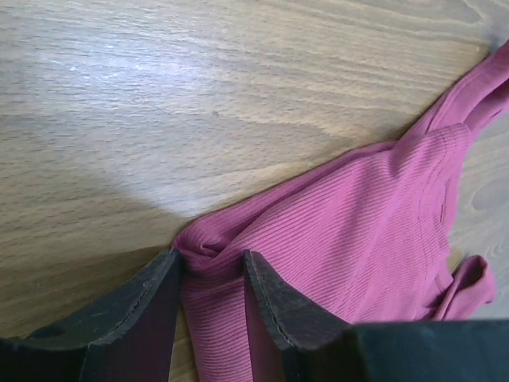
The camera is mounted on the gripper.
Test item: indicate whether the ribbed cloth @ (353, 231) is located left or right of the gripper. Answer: Right
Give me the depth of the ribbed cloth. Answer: About 20.4 cm
